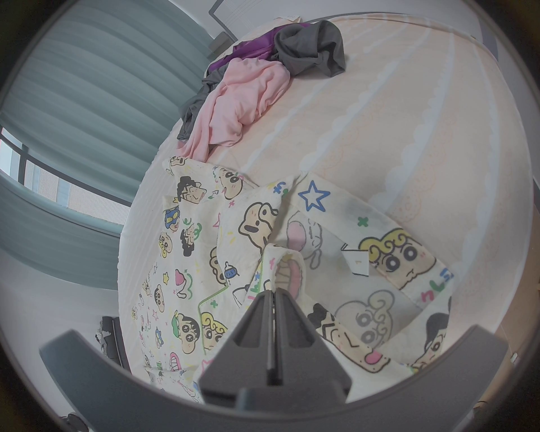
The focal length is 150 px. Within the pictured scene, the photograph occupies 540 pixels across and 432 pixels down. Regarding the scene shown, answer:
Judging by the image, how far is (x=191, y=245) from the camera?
0.20 meters

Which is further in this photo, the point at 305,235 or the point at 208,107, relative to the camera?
the point at 208,107

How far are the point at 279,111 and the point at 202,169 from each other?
0.15 metres

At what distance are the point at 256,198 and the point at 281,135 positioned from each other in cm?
10.2

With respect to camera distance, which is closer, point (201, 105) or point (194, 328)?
point (194, 328)

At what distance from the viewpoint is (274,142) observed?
176 millimetres

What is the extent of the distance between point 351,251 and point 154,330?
401 millimetres

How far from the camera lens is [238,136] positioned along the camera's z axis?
218mm

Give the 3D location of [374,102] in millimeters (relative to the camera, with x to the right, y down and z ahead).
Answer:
(118, -128, 115)

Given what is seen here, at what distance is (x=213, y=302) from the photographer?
0.453 ft

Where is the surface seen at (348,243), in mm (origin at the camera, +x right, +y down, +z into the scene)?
(56, 19, 94)

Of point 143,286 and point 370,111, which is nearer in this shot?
point 370,111

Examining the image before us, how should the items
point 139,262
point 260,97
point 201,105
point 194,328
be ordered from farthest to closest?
point 139,262 → point 201,105 → point 260,97 → point 194,328

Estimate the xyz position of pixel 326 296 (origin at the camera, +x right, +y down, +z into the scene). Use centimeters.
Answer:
(4.2, 5.9, 9.4)

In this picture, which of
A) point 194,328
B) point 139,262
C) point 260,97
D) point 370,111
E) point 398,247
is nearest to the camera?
point 398,247

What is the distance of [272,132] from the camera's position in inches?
7.25

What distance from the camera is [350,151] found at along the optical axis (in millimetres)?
118

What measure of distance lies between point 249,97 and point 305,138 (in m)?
0.12

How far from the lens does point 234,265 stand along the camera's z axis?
13.4cm

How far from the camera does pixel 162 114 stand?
962mm

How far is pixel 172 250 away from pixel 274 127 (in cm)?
26.0

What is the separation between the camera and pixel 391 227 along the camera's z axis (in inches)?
3.09

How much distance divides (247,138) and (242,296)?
21.7 centimetres
